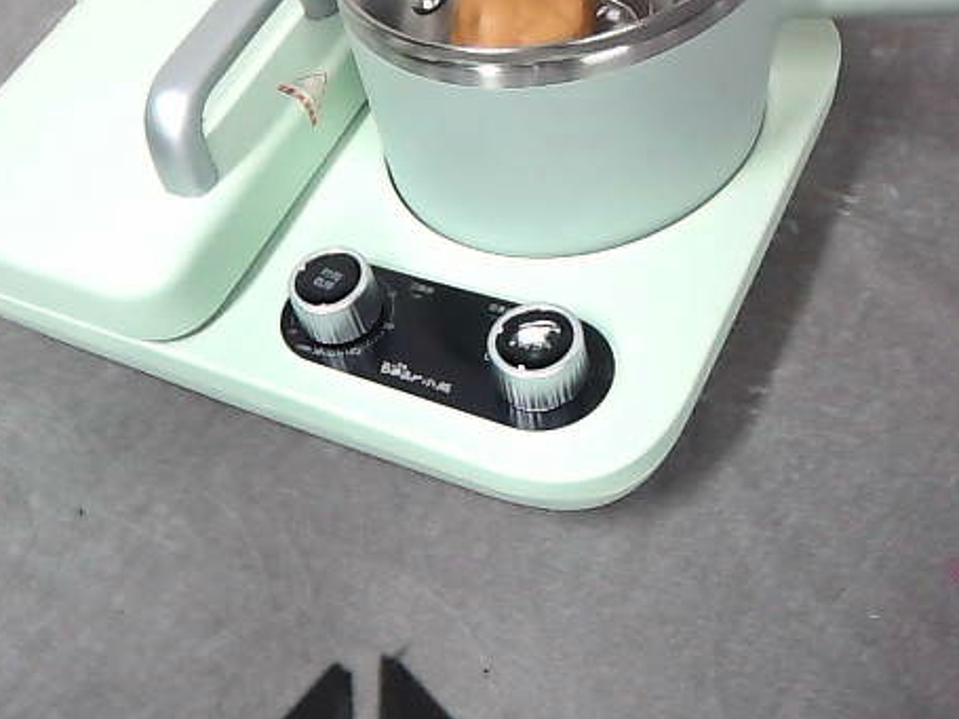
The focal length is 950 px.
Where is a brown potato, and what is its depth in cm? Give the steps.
Position in the image: (515, 5)
Opposite edges: (456, 6), (597, 6)
Span in the image = 597 − 456 = 141 px
Actual span ≈ 5.0 cm
Distance = focal length × actual span ÷ span in the image = 950 × 5.0 ÷ 141 = 33.7 cm
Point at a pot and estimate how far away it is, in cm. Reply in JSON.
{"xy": [570, 148], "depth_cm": 32.1}
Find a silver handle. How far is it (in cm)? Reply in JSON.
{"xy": [178, 100], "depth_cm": 36.2}
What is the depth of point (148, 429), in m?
0.45
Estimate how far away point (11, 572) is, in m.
0.42
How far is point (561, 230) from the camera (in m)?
0.35
